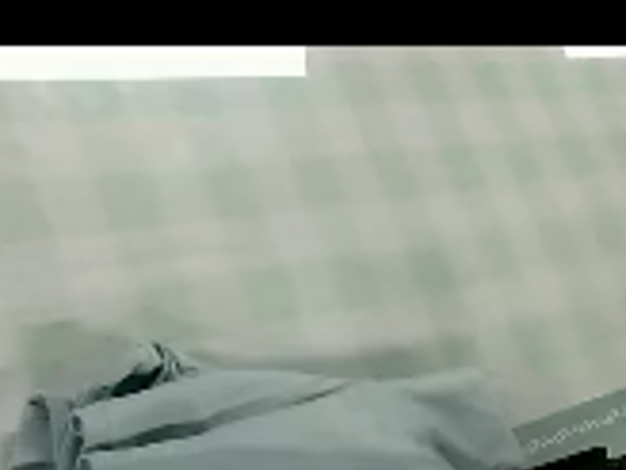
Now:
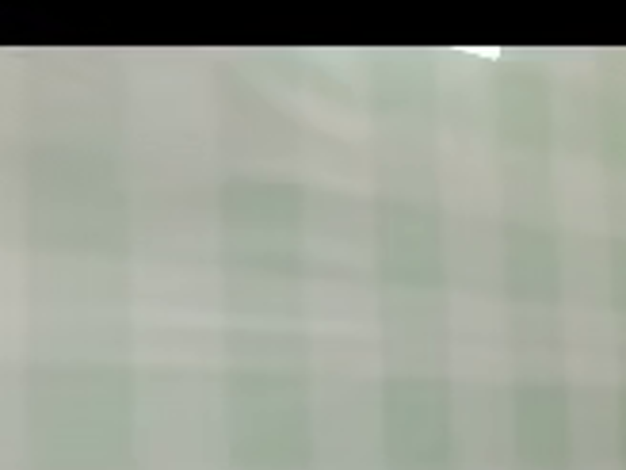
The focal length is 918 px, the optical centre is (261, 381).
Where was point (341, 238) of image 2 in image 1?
out of view
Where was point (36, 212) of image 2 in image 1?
out of view
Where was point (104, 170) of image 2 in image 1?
out of view
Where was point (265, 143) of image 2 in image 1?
out of view
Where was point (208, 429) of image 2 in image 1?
out of view
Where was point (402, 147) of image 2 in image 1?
out of view
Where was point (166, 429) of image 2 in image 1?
out of view
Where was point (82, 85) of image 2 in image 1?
out of view
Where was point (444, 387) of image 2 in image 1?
[63, 312]
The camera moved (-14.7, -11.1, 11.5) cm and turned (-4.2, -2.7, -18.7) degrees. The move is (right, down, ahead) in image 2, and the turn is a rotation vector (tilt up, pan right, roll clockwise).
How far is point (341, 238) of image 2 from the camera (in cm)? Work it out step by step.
Match in image 1: out of view, so can't triangulate
Depth by eye ≈ 39.2 cm
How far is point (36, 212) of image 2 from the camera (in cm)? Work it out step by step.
Match in image 1: out of view, so can't triangulate
Depth by eye ≈ 32.4 cm
